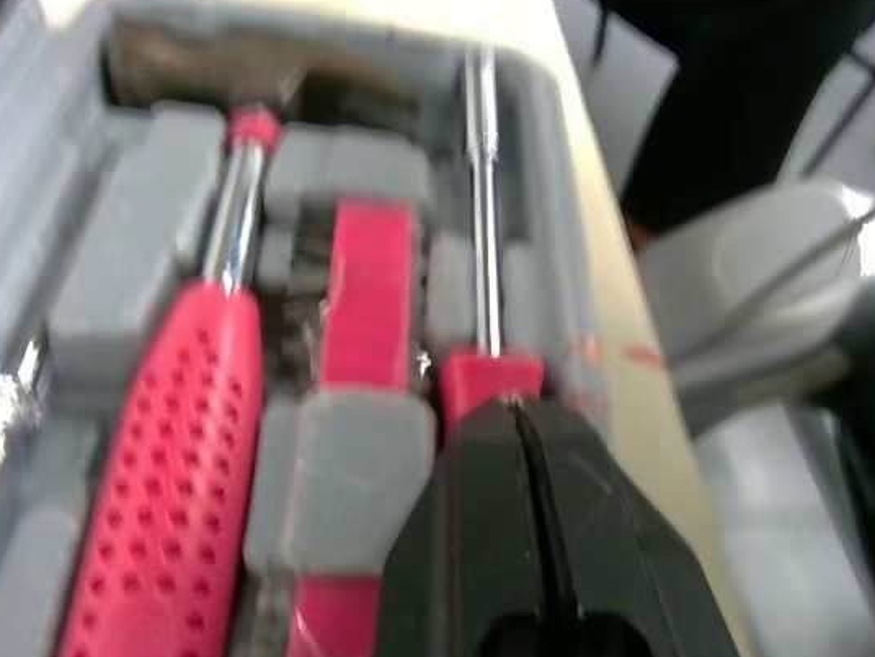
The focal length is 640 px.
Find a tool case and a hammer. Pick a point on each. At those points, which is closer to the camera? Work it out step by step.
Tool case: pixel (376, 517), depth ≈ 8.8 cm
Hammer: pixel (307, 80), depth ≈ 13.9 cm
Depths: 8.8 < 13.9
Closer: tool case
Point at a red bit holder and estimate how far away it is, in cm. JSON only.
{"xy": [364, 350], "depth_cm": 10.7}
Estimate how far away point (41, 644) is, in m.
0.080
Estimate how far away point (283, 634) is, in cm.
8.4
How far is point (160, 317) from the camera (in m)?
0.107
